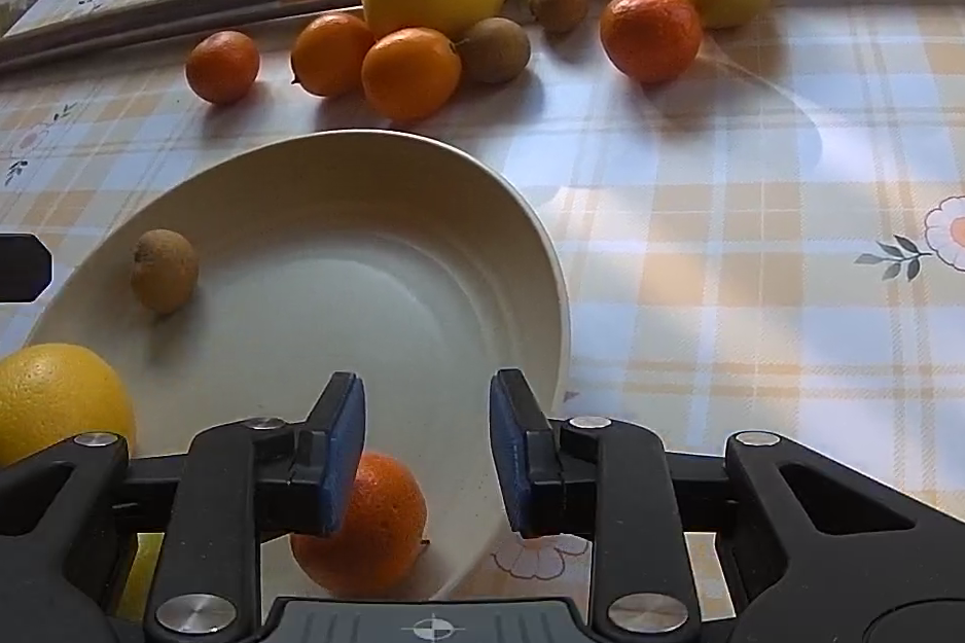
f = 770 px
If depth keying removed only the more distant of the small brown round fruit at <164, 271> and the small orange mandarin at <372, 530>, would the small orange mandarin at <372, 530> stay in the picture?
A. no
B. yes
B. yes
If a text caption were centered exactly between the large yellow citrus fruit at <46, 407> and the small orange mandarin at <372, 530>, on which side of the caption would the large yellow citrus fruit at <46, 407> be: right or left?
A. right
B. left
B. left
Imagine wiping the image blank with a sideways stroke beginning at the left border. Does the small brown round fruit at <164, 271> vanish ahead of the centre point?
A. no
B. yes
B. yes
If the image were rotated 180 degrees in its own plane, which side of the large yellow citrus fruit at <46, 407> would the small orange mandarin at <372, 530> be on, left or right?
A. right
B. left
B. left
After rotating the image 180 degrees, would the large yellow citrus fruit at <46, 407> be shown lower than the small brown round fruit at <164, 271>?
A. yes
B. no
B. no
